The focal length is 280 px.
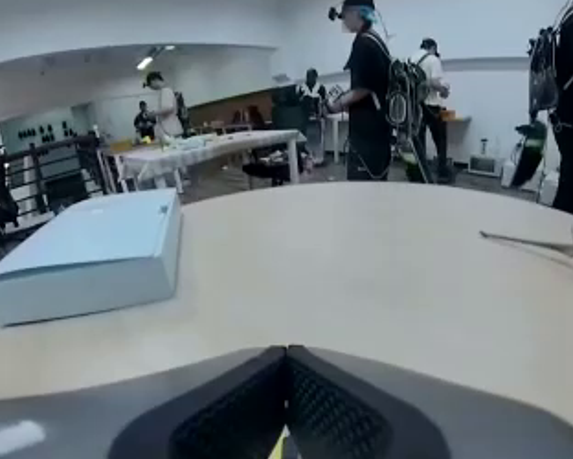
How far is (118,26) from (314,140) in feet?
11.18

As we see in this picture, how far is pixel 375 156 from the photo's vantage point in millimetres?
1595

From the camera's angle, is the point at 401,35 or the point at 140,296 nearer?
the point at 140,296

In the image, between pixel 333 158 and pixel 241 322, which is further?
pixel 333 158

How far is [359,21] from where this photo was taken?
4.467 ft

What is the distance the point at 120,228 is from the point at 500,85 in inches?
171.34

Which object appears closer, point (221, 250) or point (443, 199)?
point (221, 250)

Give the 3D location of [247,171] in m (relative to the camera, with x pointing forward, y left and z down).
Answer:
(2.727, 0.399, -0.581)

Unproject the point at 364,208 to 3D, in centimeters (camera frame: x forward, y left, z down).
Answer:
(52.0, -15.0, -4.0)

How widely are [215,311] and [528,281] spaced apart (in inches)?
13.64

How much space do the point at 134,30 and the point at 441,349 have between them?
4.65 metres

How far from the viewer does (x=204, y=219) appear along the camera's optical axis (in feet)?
1.80

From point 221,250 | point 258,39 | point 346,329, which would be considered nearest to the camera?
point 346,329

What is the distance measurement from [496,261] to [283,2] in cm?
599.4

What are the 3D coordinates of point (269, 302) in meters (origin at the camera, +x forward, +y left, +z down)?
(0.295, 0.019, 0.078)

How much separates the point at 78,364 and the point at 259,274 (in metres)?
0.22

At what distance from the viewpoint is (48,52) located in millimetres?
2413

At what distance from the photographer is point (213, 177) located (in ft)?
14.83

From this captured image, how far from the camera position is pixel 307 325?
0.26m

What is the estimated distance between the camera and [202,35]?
12.370 ft

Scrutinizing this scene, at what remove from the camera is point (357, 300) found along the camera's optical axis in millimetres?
280

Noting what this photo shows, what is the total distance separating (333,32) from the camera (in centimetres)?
402.9

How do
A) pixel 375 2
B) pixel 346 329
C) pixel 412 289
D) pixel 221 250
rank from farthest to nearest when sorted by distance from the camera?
1. pixel 375 2
2. pixel 221 250
3. pixel 412 289
4. pixel 346 329
